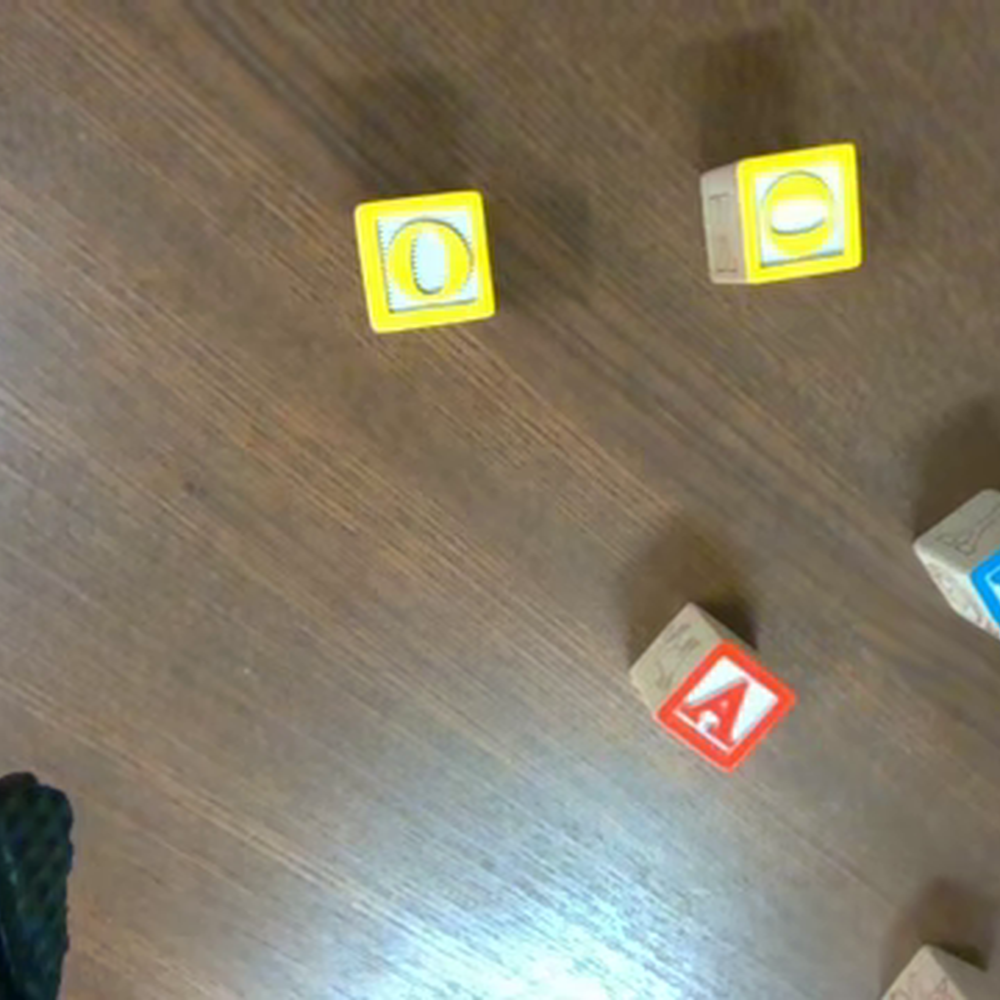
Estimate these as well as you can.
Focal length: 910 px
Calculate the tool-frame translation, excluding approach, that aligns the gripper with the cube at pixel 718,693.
5.8 centimeters to the right, 8.6 centimeters down

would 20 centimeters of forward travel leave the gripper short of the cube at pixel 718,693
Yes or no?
no

